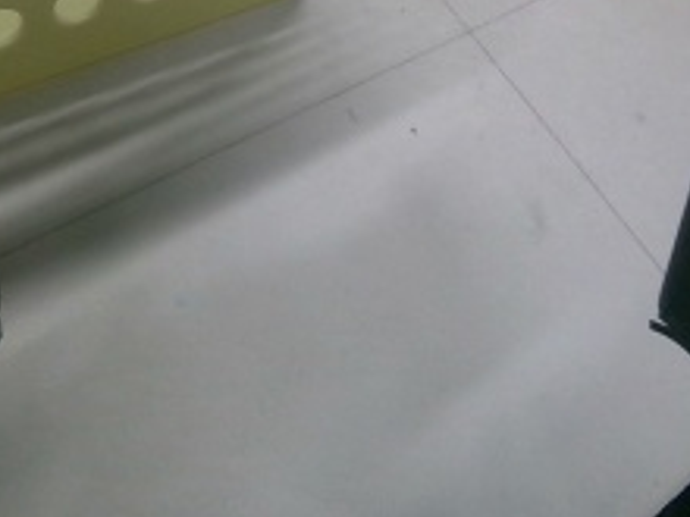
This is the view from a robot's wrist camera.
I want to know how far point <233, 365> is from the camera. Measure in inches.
5 inches
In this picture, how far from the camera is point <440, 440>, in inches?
5 inches
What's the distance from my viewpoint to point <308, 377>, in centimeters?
13 centimeters
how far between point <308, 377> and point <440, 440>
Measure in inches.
1 inch
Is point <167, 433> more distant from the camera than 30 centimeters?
no
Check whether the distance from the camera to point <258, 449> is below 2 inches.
no
